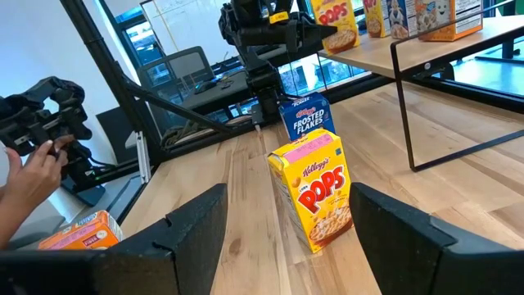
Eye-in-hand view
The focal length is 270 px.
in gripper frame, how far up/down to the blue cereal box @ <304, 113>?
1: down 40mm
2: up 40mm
1
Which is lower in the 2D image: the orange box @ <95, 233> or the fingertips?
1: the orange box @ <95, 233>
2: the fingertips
1
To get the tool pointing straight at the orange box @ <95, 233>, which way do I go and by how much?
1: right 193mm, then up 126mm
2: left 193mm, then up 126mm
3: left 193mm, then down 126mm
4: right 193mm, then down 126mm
3
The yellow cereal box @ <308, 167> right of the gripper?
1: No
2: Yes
2
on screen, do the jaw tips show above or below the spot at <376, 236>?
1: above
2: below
1
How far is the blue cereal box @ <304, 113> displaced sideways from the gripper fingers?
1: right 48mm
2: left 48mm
1
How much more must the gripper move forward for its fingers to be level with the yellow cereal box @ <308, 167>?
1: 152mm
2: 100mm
1
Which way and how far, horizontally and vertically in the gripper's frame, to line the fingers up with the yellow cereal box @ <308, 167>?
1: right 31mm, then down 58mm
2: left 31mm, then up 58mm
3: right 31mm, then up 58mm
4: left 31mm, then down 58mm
1
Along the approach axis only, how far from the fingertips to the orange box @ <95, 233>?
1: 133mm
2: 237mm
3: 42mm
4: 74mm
1
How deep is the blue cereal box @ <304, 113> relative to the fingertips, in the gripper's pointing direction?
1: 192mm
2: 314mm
2
